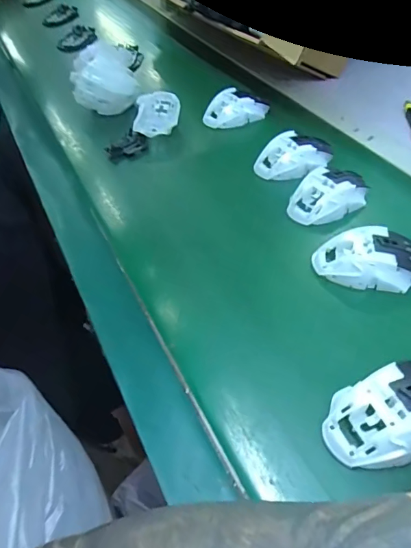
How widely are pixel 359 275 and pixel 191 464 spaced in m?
0.248

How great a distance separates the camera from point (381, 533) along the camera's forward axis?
0.208 meters

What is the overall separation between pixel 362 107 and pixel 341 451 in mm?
583

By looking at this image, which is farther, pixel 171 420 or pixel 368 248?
pixel 368 248

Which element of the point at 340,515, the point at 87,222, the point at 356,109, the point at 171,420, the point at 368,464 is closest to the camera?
the point at 340,515

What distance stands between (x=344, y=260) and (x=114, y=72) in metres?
0.524

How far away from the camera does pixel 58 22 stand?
44.00 inches

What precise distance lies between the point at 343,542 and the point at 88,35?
3.729 feet

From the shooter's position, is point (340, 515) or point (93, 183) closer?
point (340, 515)

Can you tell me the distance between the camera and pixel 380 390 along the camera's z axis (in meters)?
0.330

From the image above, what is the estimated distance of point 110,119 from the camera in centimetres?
73.8

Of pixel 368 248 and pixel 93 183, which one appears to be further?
pixel 93 183

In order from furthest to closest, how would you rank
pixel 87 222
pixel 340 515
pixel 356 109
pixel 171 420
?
pixel 356 109 → pixel 87 222 → pixel 171 420 → pixel 340 515

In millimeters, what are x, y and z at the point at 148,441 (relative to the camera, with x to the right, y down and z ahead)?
(-46, 137, 344)

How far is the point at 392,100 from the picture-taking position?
2.337 ft

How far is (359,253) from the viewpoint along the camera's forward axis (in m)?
0.434

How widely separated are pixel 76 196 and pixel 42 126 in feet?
0.701

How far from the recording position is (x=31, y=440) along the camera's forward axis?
18.04 inches

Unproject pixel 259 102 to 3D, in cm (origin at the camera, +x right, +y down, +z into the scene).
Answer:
(8.8, -28.1, 68.8)

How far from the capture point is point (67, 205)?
0.554 meters

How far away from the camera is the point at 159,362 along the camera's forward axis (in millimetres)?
396

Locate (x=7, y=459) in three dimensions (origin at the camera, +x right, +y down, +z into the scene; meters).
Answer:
(-0.199, 0.186, 0.421)

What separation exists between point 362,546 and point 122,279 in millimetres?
334
